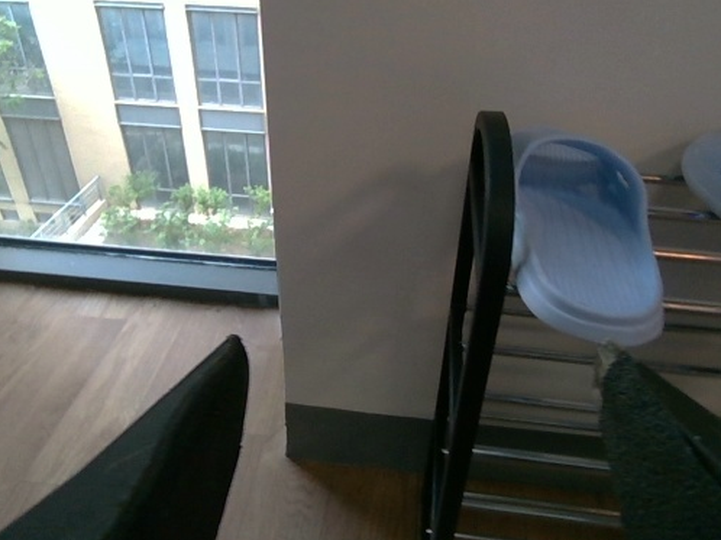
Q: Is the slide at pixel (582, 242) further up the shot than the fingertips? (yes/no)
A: Yes
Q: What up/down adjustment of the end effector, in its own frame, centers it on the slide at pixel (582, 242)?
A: Down 0.116 m
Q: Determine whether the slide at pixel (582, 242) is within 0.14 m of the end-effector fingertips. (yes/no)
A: No
